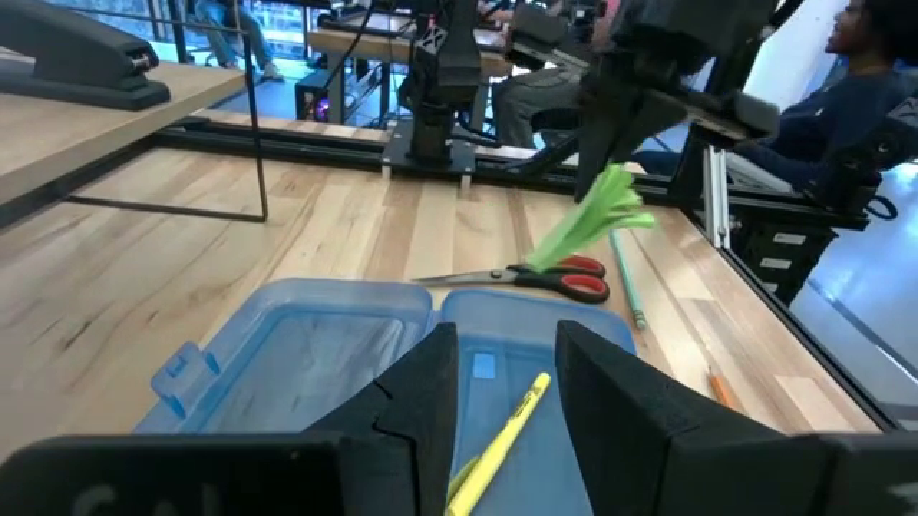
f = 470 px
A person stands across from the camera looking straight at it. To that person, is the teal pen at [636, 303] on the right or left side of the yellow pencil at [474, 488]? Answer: left
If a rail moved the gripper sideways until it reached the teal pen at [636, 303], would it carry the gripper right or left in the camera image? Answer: right
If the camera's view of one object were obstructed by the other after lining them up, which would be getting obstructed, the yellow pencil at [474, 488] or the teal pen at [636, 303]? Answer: the teal pen
